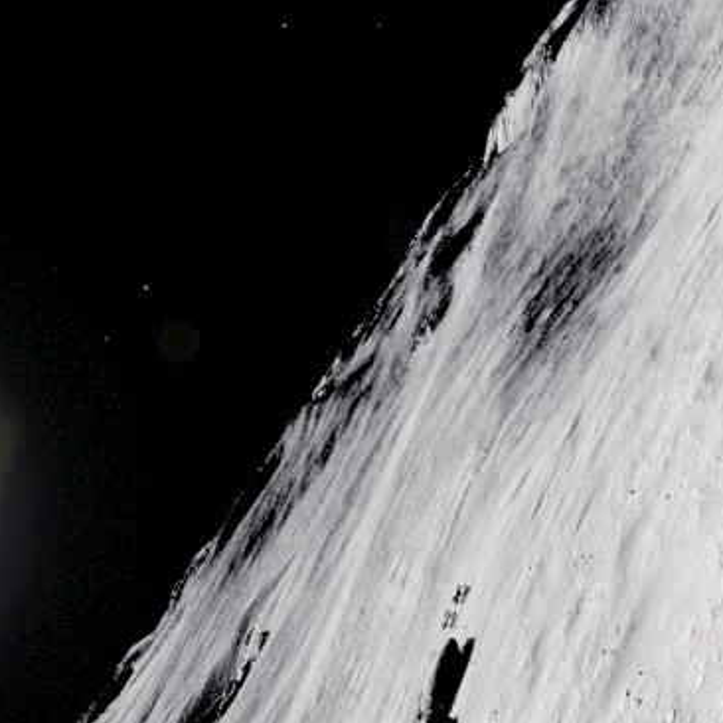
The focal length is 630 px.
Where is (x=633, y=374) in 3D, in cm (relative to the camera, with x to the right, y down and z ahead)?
(492, 13, 1255)

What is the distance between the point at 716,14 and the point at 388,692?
55.0 meters

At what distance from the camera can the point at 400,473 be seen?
175ft

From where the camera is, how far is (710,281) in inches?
434

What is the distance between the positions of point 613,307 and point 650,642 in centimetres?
1786

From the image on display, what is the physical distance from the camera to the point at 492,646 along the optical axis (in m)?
11.4

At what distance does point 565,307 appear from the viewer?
33.0 m

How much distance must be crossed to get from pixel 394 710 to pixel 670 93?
1914 inches

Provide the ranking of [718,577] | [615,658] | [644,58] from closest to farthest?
[718,577] → [615,658] → [644,58]

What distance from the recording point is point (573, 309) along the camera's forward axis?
30.8 meters

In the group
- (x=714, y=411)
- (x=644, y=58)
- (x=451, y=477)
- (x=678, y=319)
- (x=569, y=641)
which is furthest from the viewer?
(x=644, y=58)

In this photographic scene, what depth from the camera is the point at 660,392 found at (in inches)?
390

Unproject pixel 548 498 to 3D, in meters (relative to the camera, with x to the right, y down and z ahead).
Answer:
(3.65, 2.64, 13.70)

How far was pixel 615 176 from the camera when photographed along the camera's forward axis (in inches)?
1980

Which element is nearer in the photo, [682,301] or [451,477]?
[682,301]

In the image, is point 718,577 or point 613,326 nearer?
point 718,577

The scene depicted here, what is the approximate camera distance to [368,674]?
30.0m

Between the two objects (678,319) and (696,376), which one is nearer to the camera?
(696,376)

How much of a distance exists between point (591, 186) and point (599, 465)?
172ft

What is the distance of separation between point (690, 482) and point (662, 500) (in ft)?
1.85

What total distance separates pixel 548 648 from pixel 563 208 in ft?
204

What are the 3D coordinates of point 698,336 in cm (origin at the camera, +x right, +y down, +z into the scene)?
(460, -43, 951)

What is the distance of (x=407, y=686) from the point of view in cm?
2218
